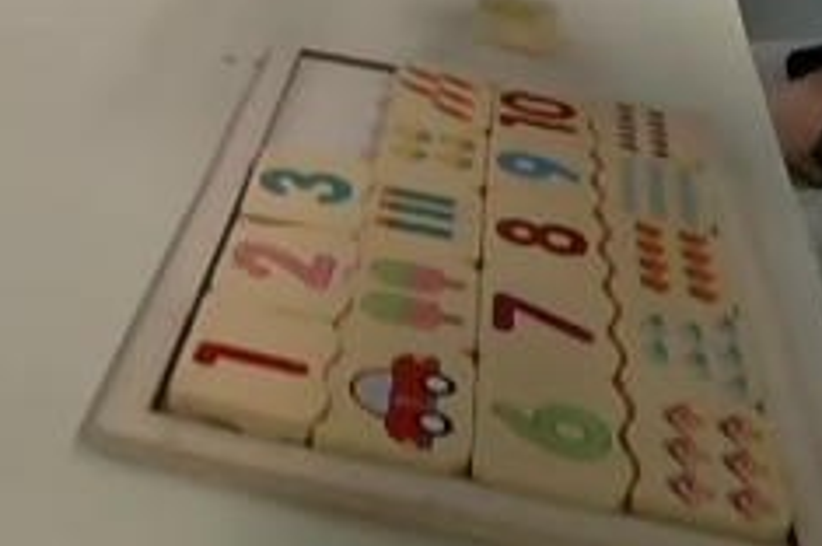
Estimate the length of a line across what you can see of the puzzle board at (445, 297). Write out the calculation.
True span ≈ 13.3 cm
Edges: (177, 240), (789, 372)
Span in the image = √((789 − 177)² + (372 − 240)²) = 626 px
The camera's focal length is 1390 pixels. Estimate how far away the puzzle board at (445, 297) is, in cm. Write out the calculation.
Depth = focal length × true span ÷ span in the image = 1390 × 13.3 ÷ 626 = 29.5 cm
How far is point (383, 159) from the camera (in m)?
0.352
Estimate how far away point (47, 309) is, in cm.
28.2
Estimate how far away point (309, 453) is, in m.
0.247
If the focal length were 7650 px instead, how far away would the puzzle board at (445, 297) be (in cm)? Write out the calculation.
Depth = focal length × true span ÷ span in the image = 7650 × 13.3 ÷ 626 = 162.5 cm
